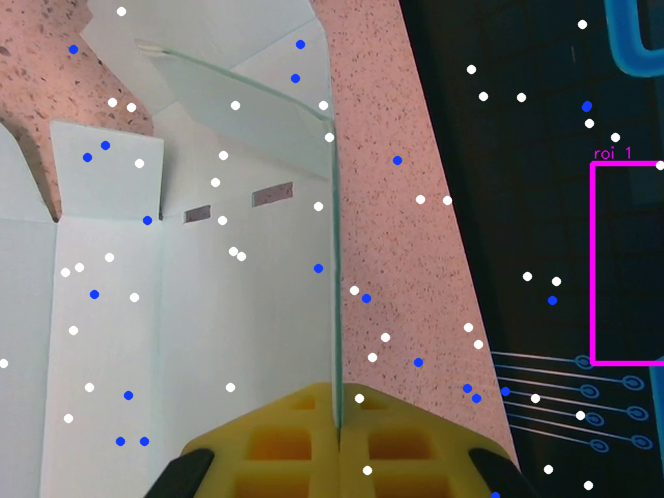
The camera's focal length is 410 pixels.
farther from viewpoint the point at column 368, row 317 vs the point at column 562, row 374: the point at column 562, row 374
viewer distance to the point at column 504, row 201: 39.2 centimeters
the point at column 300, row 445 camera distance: 7.2 centimeters
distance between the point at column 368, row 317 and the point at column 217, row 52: 21.5 centimeters
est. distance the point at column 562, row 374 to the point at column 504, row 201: 20.1 centimeters
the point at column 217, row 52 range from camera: 13.3 centimeters
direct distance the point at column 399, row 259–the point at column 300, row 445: 27.2 centimeters
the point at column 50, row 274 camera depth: 15.7 centimeters
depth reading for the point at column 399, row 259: 33.5 centimeters
